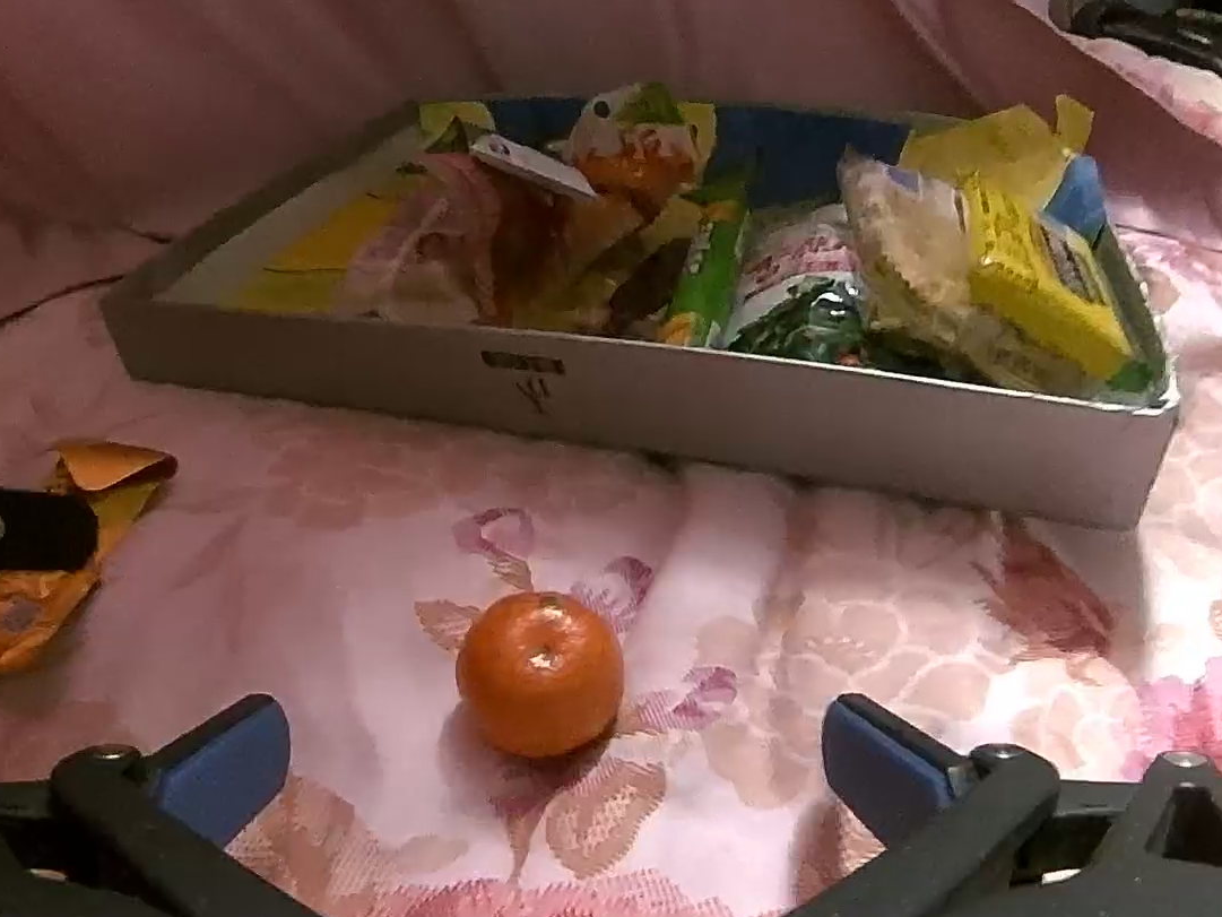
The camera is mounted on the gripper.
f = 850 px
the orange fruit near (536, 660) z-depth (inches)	6
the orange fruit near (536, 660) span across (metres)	0.03
